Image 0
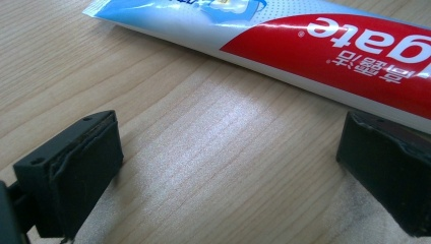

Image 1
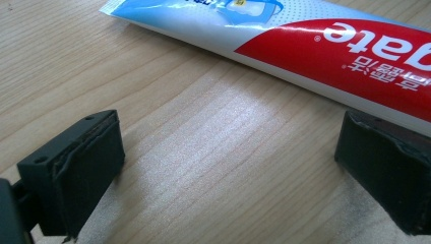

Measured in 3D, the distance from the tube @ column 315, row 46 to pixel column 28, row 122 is 0.132 m.
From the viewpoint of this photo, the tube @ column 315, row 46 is 0.089 m away.
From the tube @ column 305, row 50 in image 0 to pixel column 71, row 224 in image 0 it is 0.099 m.
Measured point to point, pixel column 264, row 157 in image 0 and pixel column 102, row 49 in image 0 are 0.102 m apart.
